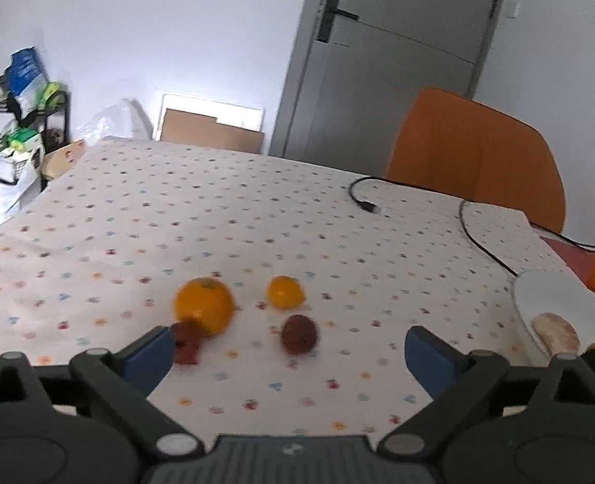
**Question:** depth from camera for the point at (137,260)
**Answer:** 290 millimetres

**Question:** how far apart the point at (323,293) and the point at (95,214)
**Answer:** 220 millimetres

**Question:** What is the depth value of the point at (404,276)?
**Answer:** 364 millimetres

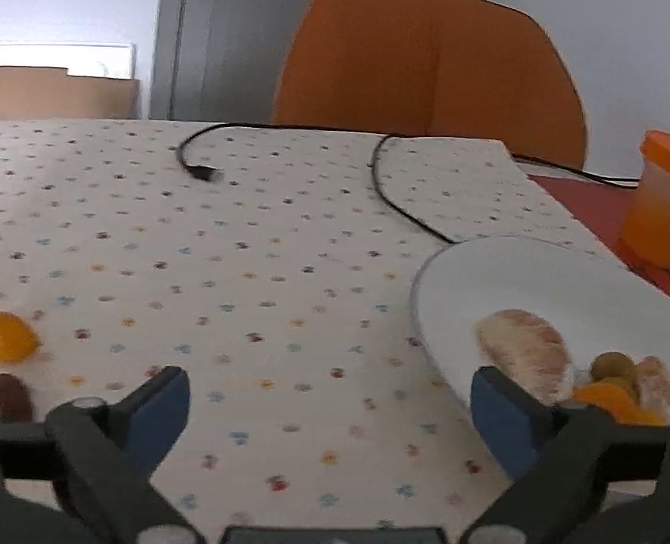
**Question:** depth from camera for the point at (138,54)
**Answer:** 1525 millimetres

**Question:** how far apart the point at (148,117) and the point at (138,54)
**Answer:** 203 millimetres

**Question:** What is the depth value of the point at (586,328)?
**Answer:** 334 millimetres

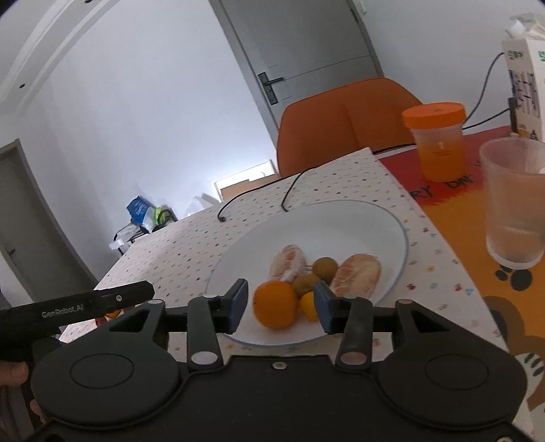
**Question:** depth from camera for the point at (124,114)
**Answer:** 1619 millimetres

**Question:** how far apart the point at (454,214) and the point at (110,231)
**Answer:** 2706 millimetres

**Question:** What is the depth value of the point at (347,340)?
**Answer:** 65 millimetres

